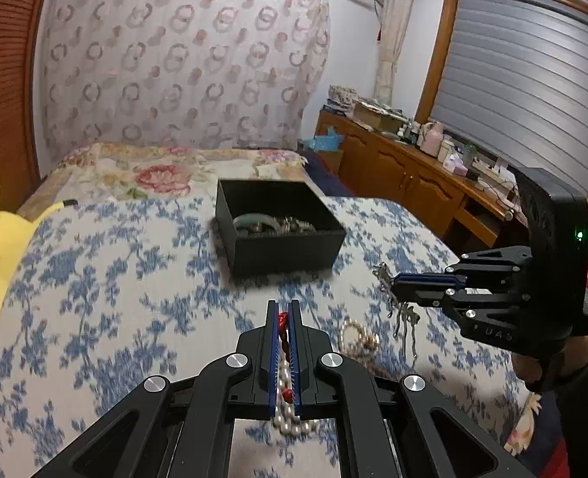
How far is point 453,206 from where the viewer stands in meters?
1.252

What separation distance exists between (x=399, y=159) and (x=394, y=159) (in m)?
0.045

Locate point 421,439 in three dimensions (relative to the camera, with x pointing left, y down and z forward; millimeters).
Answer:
(-31, 47, 44)

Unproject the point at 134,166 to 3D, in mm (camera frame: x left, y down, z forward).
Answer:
(743, -344, 1044)

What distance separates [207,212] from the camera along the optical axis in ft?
1.203

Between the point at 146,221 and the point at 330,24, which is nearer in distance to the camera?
the point at 146,221

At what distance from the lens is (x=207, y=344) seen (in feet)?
0.674

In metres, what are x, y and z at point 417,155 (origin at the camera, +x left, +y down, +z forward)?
(-0.782, -0.524, 1.479)

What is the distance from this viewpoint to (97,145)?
3.288 ft

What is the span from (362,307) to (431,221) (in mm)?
1332

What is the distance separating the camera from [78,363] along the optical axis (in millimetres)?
146

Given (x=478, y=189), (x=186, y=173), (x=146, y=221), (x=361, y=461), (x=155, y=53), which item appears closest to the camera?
(x=361, y=461)

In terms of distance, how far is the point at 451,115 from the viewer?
158.4 centimetres

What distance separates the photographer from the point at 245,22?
148.0cm

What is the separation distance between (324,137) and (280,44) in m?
0.864

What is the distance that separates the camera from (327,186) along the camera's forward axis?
1.277 metres

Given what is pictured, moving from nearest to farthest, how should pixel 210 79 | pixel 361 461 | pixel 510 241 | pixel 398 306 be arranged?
pixel 361 461 → pixel 398 306 → pixel 510 241 → pixel 210 79

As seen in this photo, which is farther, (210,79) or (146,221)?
(210,79)

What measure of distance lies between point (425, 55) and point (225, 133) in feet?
5.893

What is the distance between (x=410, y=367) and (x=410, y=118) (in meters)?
2.143

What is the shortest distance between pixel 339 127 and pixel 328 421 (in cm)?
215.9

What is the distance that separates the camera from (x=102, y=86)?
1.295 meters

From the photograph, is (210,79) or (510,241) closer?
(510,241)
